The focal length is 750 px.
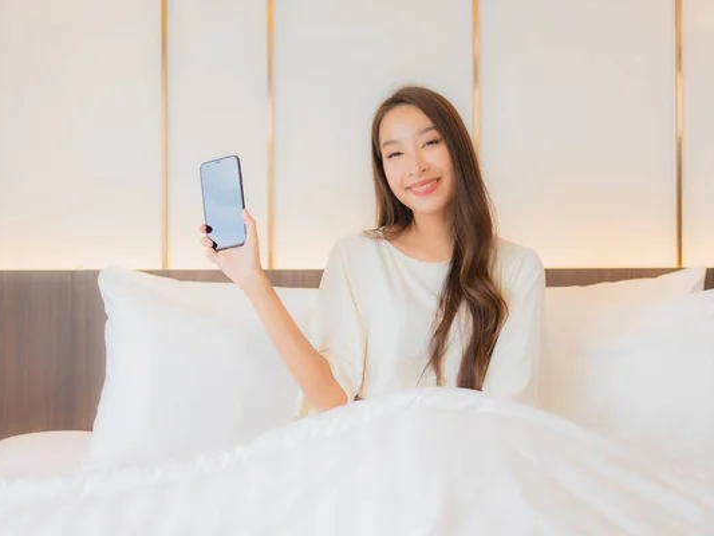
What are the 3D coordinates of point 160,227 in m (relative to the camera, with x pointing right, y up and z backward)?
(-0.49, 0.10, -1.90)

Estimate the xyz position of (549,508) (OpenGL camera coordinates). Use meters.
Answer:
(0.21, -0.26, -0.82)

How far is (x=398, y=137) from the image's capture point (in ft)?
5.05

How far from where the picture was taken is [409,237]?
1.68m

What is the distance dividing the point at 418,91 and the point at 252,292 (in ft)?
1.78

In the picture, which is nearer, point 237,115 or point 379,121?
point 379,121

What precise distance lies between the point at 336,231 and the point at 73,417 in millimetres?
773

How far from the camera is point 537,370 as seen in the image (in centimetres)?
145

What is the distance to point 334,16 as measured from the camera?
1.92 metres

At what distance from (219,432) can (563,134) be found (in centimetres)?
113

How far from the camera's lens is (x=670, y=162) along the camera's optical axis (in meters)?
1.93

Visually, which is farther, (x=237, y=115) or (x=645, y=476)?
(x=237, y=115)

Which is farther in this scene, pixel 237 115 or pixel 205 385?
pixel 237 115

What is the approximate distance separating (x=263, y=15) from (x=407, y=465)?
141cm

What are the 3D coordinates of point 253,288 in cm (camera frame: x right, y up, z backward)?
(-18, -4, -135)

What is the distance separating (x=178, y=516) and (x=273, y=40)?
1.34 meters

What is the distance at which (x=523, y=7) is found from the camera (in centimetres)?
194

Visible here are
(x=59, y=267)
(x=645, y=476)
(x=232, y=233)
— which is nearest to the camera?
(x=645, y=476)

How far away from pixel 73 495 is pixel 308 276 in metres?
0.91

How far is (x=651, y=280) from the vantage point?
1746 mm

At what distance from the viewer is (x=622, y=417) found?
1494mm

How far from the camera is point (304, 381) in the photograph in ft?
4.57

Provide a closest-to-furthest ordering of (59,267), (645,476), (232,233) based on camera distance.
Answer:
1. (645,476)
2. (232,233)
3. (59,267)
